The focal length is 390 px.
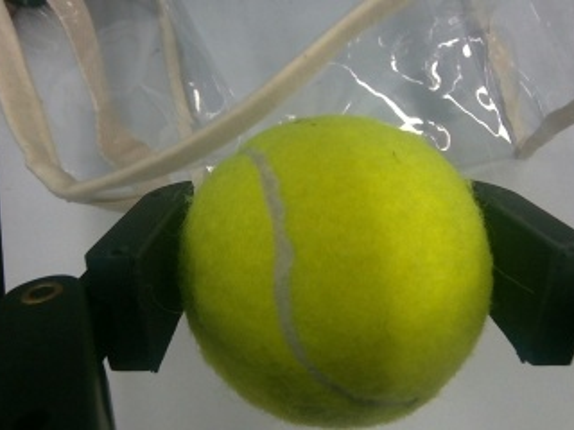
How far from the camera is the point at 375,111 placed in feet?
0.959

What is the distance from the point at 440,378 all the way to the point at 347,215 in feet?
0.122

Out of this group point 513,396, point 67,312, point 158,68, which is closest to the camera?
point 67,312

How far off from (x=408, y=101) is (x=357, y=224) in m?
0.253

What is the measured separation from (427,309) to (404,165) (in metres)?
0.028

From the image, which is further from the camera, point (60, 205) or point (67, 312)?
point (60, 205)

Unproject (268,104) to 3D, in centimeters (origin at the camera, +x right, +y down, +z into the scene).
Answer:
(-0.5, -3.1, 11.0)

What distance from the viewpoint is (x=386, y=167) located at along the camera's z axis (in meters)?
0.075

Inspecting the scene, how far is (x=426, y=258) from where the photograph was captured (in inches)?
2.74

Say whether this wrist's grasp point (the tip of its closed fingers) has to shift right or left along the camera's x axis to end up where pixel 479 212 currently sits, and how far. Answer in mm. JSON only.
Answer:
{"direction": "right", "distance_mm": 30}

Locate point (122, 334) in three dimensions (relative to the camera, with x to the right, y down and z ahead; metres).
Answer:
(-0.031, 0.023, 0.075)

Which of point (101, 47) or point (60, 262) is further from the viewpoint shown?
point (101, 47)

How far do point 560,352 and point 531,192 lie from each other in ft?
0.783

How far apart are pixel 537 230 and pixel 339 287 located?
0.140 feet

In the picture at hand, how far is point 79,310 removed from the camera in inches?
2.56

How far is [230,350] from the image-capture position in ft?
0.245

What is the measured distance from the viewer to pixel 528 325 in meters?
0.077

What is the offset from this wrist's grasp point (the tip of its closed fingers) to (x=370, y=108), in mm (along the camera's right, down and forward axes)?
(51, -87, 181)

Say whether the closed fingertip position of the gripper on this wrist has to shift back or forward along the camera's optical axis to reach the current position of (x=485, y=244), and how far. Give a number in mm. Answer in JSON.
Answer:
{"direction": "back", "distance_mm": 31}

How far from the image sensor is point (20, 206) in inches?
11.59

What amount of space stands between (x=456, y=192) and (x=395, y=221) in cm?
1.9

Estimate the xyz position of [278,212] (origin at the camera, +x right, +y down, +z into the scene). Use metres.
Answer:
(-0.001, 0.000, 0.071)

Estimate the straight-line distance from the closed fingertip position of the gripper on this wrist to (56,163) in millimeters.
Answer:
88

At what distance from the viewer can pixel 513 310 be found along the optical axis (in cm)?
8.2

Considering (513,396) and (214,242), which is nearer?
(214,242)

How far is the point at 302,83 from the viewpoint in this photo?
11.1cm

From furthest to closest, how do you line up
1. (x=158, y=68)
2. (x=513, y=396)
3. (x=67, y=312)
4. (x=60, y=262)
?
(x=158, y=68), (x=60, y=262), (x=513, y=396), (x=67, y=312)
